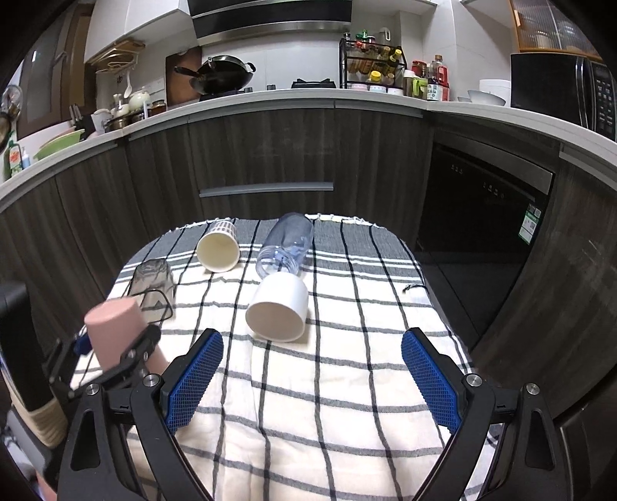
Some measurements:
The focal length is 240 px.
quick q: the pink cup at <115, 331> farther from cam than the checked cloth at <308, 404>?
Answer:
No
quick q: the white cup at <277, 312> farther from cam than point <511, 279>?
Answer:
No
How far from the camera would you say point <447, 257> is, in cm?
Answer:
77.5 cm
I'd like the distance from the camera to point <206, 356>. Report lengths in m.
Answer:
0.091 m
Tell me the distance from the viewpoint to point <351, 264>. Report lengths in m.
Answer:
0.399 m
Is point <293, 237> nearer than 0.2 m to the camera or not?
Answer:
No
